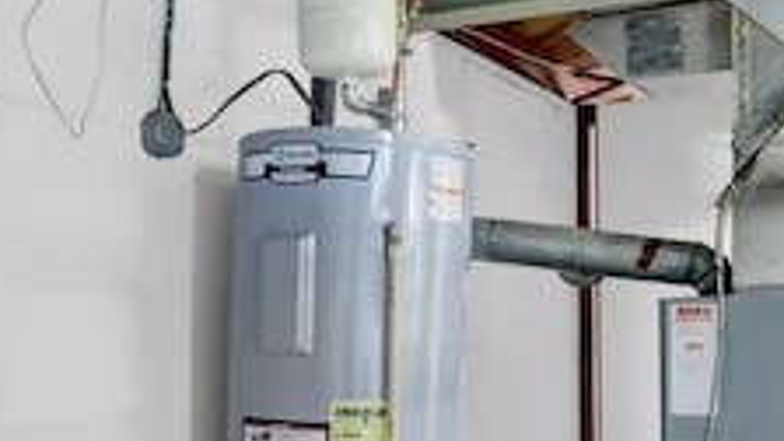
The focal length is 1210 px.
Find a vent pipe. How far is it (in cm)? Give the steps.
Position in the image: (596, 253)
Edge pixels: (474, 236), (719, 271)
Size in the image = sqrt((719 - 474)^2 + (271 - 236)^2) = 247 px
Physical size: about 66.9 cm
Distance = focal length * physical size / size in the image = 1210 * 66.9 / 247 = 327.7 cm
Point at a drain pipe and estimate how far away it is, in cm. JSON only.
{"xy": [589, 348], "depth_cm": 462.3}
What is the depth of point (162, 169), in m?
2.566
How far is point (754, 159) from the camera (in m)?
3.002
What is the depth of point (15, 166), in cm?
224.5
